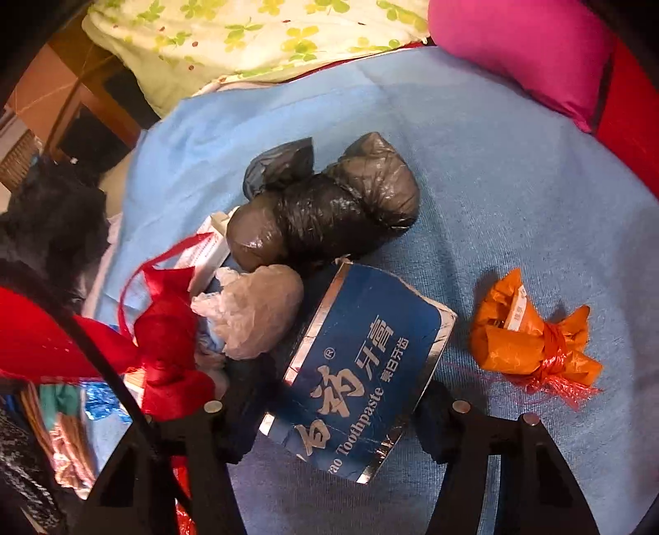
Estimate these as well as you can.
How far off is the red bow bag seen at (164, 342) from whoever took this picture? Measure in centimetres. 10.9 cm or so.
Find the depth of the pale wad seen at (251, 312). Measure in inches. It's about 4.2 in away.
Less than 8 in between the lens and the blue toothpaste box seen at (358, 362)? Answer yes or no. Yes.
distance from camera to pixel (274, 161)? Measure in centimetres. Depth: 11.7 cm.
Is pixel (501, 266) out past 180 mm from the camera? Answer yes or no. No.
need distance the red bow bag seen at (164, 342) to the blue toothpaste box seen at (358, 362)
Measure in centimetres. About 10.1 cm apart.
